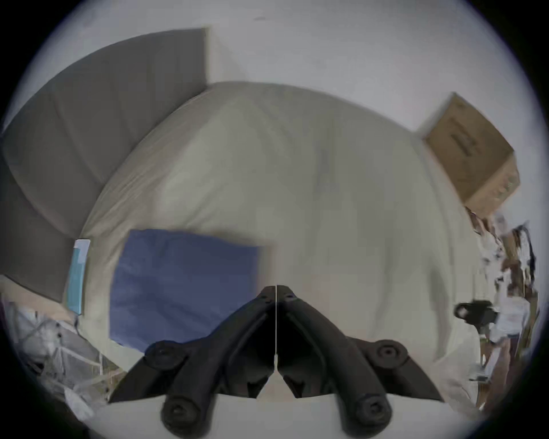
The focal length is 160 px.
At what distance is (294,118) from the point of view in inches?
18.51

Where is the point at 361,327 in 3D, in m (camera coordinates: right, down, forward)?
(0.142, 0.175, 0.204)

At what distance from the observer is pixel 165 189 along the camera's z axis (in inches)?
10.80

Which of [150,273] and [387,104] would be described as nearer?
[150,273]

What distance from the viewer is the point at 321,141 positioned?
1.379ft

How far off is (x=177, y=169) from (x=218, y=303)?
0.28 metres

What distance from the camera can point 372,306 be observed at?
22.2 cm

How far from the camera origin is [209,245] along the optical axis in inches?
9.32

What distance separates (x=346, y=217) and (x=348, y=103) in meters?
0.83

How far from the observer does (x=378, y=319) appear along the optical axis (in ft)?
0.69

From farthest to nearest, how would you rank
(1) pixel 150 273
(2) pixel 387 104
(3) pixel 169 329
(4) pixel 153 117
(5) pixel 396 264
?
(2) pixel 387 104, (4) pixel 153 117, (5) pixel 396 264, (1) pixel 150 273, (3) pixel 169 329

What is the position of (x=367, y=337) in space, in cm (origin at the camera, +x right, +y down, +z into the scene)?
(15.4, 19.6, 19.5)

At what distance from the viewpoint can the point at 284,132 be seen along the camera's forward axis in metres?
0.41

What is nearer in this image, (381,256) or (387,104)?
(381,256)

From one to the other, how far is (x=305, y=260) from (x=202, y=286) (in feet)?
0.52

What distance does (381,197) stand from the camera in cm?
35.1

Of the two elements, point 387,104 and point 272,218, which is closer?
point 272,218

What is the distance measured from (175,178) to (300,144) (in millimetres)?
313

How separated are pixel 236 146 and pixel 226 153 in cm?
3.6

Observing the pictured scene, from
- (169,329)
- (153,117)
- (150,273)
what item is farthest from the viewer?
(153,117)

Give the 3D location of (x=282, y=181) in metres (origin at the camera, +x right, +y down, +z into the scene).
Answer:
(0.016, -0.078, 0.320)

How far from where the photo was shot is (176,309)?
17.8cm

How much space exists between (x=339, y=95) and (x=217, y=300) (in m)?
1.06
